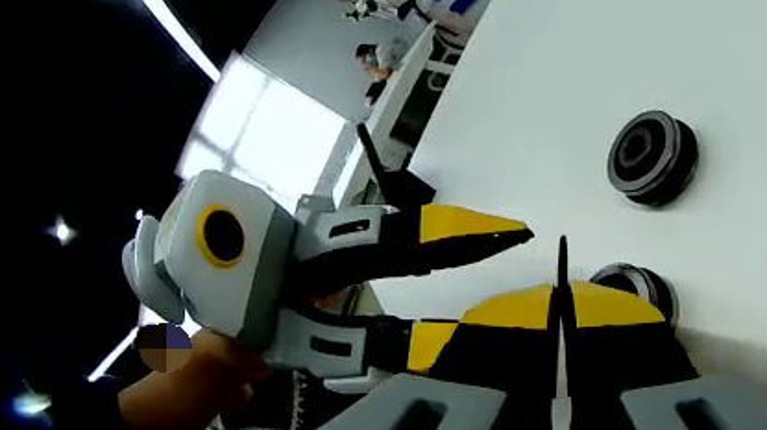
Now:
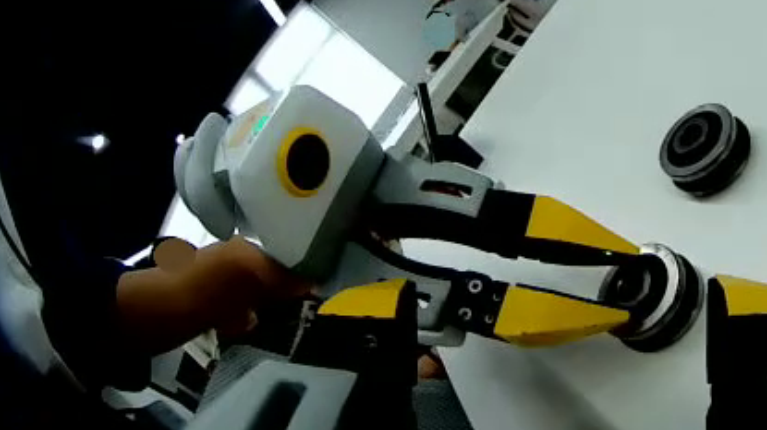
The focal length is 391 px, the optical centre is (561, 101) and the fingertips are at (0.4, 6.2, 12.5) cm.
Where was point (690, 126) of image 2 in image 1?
[633, 137]
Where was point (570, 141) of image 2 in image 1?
[515, 162]
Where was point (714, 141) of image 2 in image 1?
[660, 150]
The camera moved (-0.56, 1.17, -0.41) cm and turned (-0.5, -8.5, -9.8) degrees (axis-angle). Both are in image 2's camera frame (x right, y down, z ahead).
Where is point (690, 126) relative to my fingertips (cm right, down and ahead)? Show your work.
In image 1: (633, 137)
Lens distortion: small
With the camera's turn undone = (633, 137) rotated by (0.5, 8.5, 9.8) degrees = (687, 152)
Parallax in y = 152 - 126 = 26 px
Pixels from centre = 152 - 101 = 51 px
Depth = (focal length × move down - pixels from centre × move ahead) / parallax = (391 × 1.17 - 51 × (-0.41)) / 26 = (457.47 - (-20.91)) / 26 = 478.38 / 26 = 18.4 cm
Right of the camera ≈ 6.3 cm
Down from the camera ≈ 1.2 cm
From the fingertips = (right, down, depth) - fingertips = (6.3, 1.2, 18.4) - (0.4, 6.2, 12.5) = (5.9, -5.0, 5.9) cm
Would the fingertips close on that exact spot? no
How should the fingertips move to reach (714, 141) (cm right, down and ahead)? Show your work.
In image 1: (660, 150)
Lens distortion: small
With the camera's turn undone = (660, 150) rotated by (0.5, 8.5, 9.8) degrees = (714, 171)
Parallax in y = 171 - 141 = 30 px
Pixels from centre = 171 - 101 = 70 px
Depth = (focal length × move down - pixels from centre × move ahead) / parallax = (391 × 1.17 - 70 × (-0.41)) / 30 = (457.47 - (-28.7)) / 30 = 486.17 / 30 = 16.2 cm
Right of the camera ≈ 6.7 cm
Down from the camera ≈ 1.8 cm
From the fingertips = (right, down, depth) - fingertips = (6.7, 1.8, 16.2) - (0.4, 6.2, 12.5) = (6.3, -4.4, 3.7) cm
Would the fingertips close on that exact spot? no
